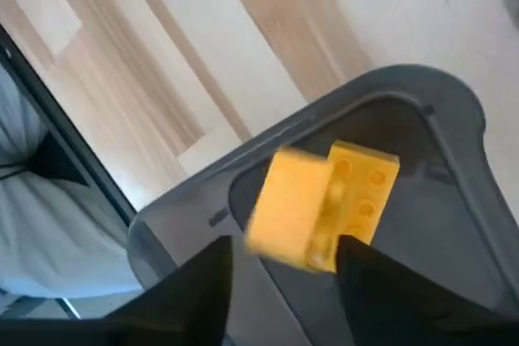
1. What distance separates the yellow block at (317, 206) from the camera? I need it in centimeters.
13
2. The gripper should point straight at the grey tray at (460, 138). How far must it move in each in-plane direction? I need it in centimeters. Use signs: + is right and down.
(9, -2)
3. How far forward must the end effector still travel before its fingertips come level with the grey tray at (460, 138)? I need it in centimeters.
7
